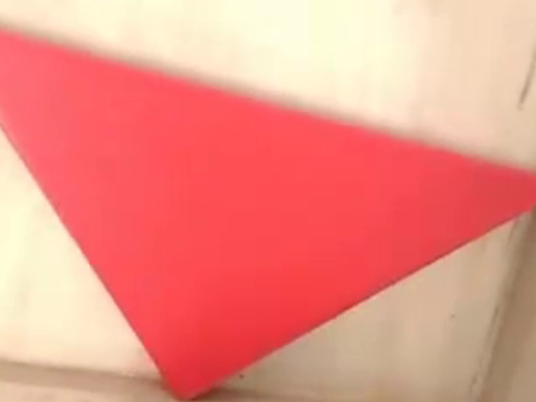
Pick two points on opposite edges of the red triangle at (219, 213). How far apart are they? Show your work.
Physical size ≈ 4.8 cm
Opposite edges: (172, 392), (251, 98)
Apparent size = √((251 - 172)² + (392 - 98)²) = 304 px
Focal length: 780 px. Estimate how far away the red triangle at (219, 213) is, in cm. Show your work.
Distance = focal length × physical size / apparent size = 780 × 4.8 / 304 = 12.3 cm
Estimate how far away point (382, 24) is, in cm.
12.1
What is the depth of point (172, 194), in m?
0.121
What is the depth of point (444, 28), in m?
0.121
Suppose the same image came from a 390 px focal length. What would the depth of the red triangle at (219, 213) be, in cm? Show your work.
Distance = focal length × physical size / apparent size = 390 × 4.8 / 304 = 6.2 cm
